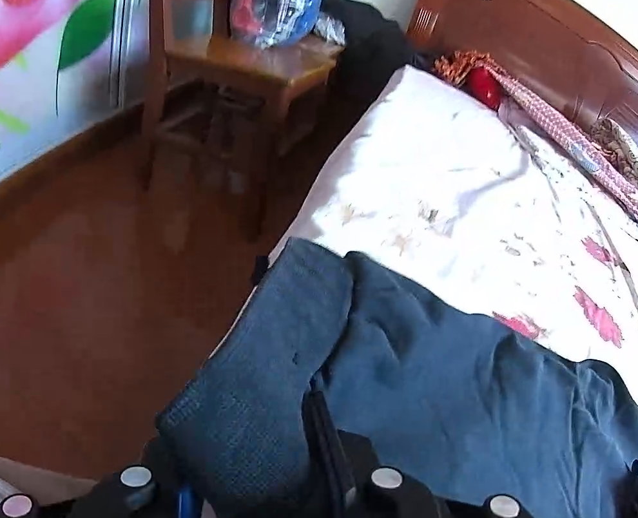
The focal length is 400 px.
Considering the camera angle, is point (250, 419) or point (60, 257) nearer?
point (250, 419)

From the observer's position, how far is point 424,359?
190 mm

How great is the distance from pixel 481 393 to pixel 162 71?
0.915 metres

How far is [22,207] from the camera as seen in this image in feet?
2.880

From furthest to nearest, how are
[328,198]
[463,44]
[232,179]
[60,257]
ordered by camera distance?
[463,44], [232,179], [60,257], [328,198]

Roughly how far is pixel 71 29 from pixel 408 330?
1.135 meters

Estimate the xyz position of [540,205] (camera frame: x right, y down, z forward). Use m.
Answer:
(0.372, -0.097, 0.585)

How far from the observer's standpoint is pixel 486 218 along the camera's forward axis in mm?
440

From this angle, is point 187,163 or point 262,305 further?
point 187,163

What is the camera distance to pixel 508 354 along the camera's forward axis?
0.220m

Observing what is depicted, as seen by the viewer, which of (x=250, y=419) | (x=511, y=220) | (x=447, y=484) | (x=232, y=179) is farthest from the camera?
(x=232, y=179)

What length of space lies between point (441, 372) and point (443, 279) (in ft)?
0.440

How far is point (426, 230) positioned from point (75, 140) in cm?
108.3

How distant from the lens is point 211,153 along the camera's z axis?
3.038 feet

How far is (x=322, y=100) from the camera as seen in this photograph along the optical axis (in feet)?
3.935

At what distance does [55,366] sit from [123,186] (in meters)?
0.609

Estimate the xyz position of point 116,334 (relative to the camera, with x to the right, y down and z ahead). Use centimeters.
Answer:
(-41.1, 14.9, 72.1)

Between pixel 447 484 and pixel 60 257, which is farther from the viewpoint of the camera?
pixel 60 257

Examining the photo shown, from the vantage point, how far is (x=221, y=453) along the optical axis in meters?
0.096

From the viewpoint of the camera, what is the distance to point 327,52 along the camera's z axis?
113.0cm

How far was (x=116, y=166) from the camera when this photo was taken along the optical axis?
111.5 centimetres

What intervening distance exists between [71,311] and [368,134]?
0.686 m

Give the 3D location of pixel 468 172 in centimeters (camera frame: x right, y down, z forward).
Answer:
(22.1, -13.0, 54.4)
